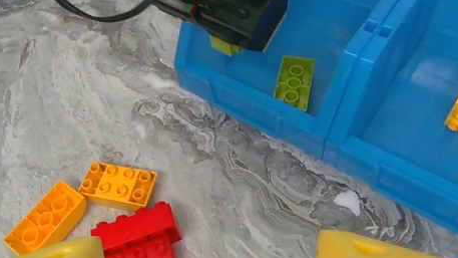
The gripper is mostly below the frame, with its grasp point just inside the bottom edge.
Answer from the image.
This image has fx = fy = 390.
How far away is the yellow brick at [113, 186] from the hand's fingertips?
[A] 448 millimetres
[B] 253 millimetres
B

Operator check: the green brick at [296, 70] left or right of TCP?
[A] right
[B] left
A

how much further forward from fingertips to the green brick at [296, 70]
[A] 490 millimetres
[B] 288 millimetres
B

